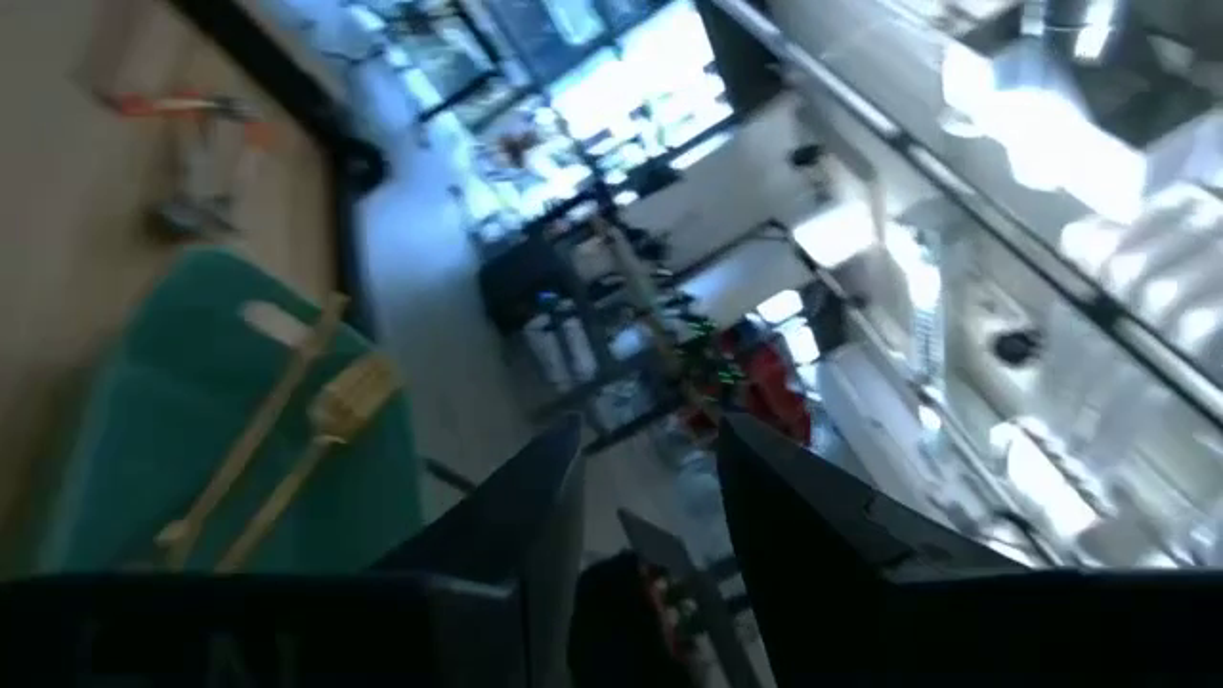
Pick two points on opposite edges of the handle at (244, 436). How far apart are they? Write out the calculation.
True size ≈ 14.1 cm
Opposite edges: (166, 556), (337, 295)
Size in the image = √((337 - 166)² + (556 - 295)²) = 312 px
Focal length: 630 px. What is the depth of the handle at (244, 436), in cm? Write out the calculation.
Distance from the camera = focal length × true size / size in the image = 630 × 14.1 / 312 = 28.5 cm
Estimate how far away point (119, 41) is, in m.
0.43
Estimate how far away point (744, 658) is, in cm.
244.6
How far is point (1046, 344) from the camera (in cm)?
327.8
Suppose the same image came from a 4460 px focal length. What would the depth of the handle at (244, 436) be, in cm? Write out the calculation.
Distance from the camera = focal length × true size / size in the image = 4460 × 14.1 / 312 = 201.6 cm
